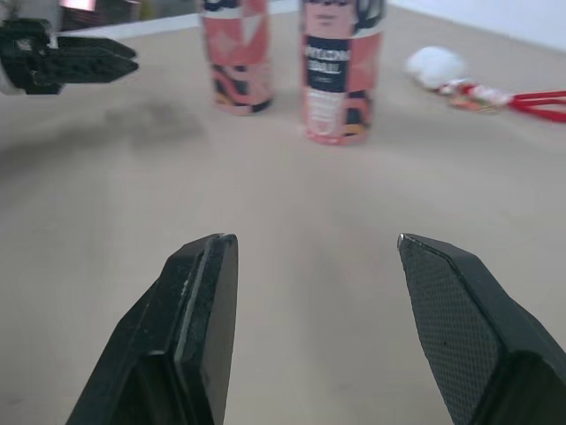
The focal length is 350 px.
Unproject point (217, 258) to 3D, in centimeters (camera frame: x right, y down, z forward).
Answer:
(-1.4, 1.0, 7.4)

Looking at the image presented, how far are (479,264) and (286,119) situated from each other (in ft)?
1.011

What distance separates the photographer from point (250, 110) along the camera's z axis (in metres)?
0.370

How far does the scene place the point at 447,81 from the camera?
0.389 metres

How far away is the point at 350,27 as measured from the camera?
0.253m

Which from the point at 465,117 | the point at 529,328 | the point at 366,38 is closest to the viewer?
the point at 529,328

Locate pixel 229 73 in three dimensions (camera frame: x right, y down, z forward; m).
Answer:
(-0.054, -0.137, 0.347)

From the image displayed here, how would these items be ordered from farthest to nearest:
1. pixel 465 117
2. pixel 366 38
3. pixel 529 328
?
pixel 465 117, pixel 366 38, pixel 529 328

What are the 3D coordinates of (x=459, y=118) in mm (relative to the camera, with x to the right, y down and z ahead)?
(178, -95, 352)

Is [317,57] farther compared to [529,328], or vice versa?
[317,57]

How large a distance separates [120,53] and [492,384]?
0.370m

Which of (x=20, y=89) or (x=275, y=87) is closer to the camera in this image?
(x=20, y=89)

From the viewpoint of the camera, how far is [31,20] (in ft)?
0.960

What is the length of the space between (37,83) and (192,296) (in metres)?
0.329

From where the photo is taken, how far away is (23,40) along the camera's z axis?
282mm

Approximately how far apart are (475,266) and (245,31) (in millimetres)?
317

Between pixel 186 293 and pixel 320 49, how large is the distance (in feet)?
0.840

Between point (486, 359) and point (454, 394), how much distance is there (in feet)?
0.052

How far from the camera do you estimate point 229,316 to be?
3.21 inches

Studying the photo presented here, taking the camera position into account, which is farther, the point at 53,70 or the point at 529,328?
the point at 53,70

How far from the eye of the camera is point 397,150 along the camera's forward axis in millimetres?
309

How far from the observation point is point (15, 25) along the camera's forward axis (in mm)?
284

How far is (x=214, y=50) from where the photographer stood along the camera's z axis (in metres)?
0.337
